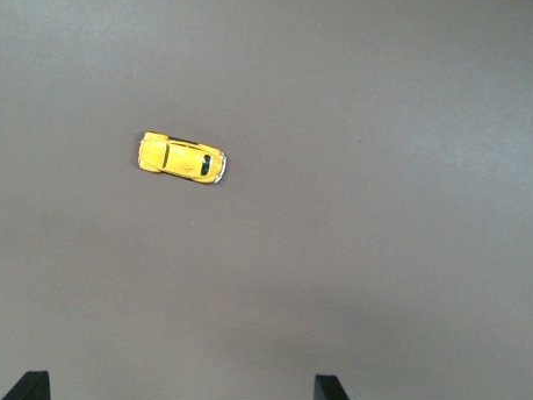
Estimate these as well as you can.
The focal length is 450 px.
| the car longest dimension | 10.8 centimetres |
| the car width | 4.4 centimetres |
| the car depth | 54.5 centimetres |
